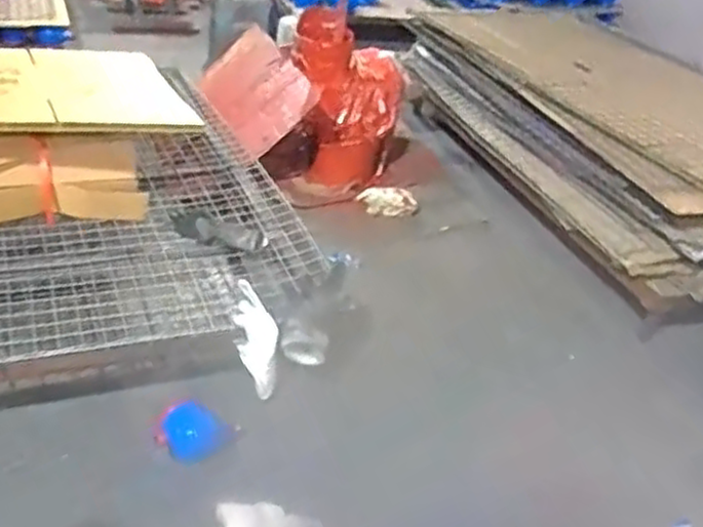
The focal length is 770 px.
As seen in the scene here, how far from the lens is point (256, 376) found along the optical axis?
130.9cm

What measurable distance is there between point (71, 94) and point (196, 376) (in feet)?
2.07

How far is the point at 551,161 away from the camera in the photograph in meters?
1.80

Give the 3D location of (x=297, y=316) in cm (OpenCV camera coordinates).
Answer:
(-9.4, 9.1, 132.3)

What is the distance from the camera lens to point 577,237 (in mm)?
1723

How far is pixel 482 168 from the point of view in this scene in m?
2.02

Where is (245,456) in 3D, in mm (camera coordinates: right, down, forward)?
(-174, 317, 1267)

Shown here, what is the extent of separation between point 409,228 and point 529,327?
1.260 ft

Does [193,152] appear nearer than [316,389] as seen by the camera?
No

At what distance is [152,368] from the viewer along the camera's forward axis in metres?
1.31

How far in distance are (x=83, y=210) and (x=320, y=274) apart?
47.1 centimetres

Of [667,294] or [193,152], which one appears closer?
[667,294]

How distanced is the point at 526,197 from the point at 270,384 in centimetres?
87.7

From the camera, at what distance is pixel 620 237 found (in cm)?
163.1

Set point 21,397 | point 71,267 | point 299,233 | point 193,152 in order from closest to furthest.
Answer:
point 21,397, point 71,267, point 299,233, point 193,152

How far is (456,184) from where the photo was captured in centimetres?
201.9

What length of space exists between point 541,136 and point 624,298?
1.442ft

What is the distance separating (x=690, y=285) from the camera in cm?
157.6

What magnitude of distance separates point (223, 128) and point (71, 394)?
793 millimetres

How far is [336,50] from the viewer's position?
76.77 inches

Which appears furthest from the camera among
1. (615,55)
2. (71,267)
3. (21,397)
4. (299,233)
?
(615,55)

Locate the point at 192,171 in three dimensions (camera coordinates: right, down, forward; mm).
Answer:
(-360, -208, 1727)

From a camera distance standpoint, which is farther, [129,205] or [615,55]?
[615,55]
